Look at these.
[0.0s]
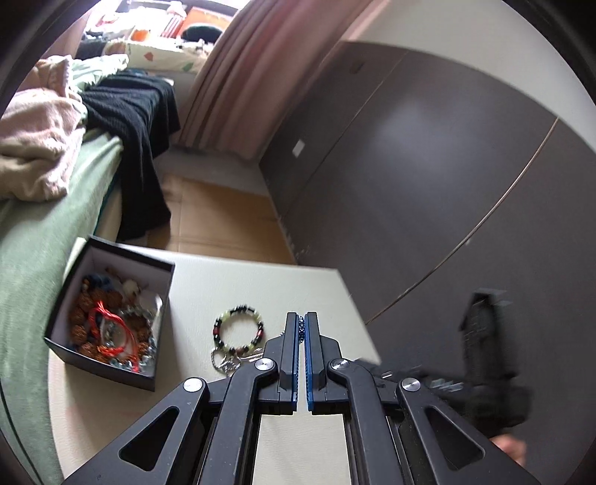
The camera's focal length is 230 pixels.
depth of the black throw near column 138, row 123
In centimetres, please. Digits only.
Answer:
41.7
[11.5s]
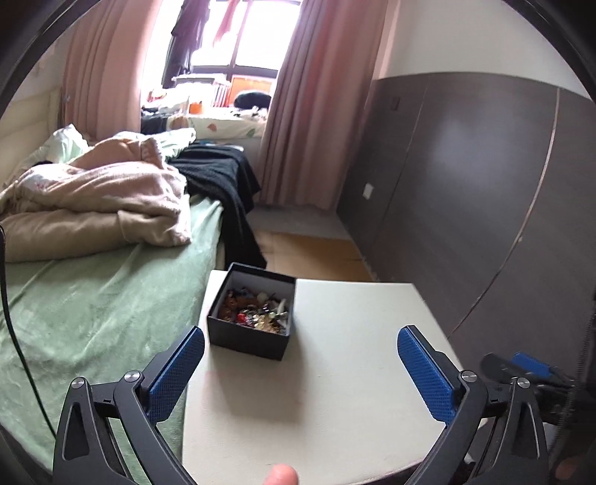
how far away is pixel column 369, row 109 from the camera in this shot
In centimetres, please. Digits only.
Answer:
135.5
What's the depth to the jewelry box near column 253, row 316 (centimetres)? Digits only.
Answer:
30.8
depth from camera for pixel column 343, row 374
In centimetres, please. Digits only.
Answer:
28.9
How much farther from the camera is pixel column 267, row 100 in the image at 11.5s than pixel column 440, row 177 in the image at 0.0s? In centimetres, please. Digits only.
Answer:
84.6
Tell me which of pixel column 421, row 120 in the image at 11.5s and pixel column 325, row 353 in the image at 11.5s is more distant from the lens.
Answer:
pixel column 421, row 120 in the image at 11.5s
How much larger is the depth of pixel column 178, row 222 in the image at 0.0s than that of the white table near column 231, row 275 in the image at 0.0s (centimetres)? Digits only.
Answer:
58.2
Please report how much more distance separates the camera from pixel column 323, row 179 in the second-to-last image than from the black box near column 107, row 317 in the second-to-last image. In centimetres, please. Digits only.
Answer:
88.9
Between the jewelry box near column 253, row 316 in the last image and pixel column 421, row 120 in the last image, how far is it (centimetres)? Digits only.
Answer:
115.2
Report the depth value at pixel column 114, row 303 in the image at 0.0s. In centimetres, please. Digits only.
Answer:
16.6
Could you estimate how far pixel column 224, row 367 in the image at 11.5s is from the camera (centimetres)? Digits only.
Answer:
25.9
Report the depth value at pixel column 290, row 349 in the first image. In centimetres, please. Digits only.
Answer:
9.2
